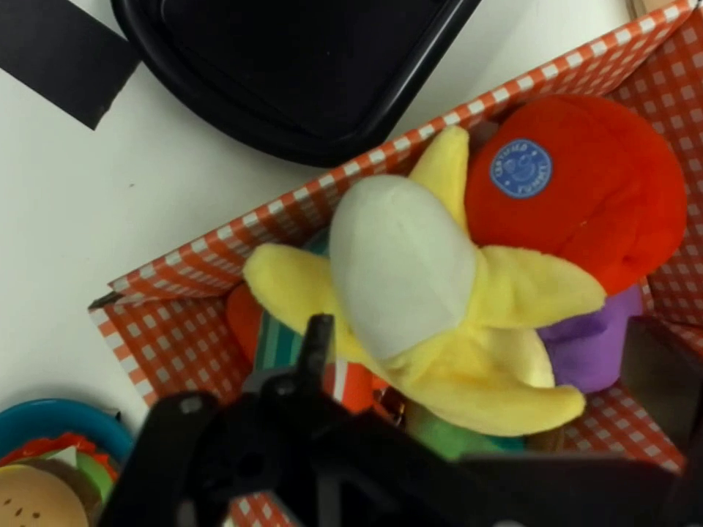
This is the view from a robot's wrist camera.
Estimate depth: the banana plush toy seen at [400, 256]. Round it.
Roughly 0.16 meters from the viewpoint.

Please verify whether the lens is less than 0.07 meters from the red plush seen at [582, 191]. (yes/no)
no

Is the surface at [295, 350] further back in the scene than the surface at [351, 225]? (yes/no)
yes

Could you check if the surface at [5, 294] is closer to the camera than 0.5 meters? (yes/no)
yes

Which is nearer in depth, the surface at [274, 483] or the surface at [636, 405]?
The surface at [274, 483] is nearer.

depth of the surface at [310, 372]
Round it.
Maybe 0.12 meters.

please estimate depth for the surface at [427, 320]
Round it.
0.16 meters or so.

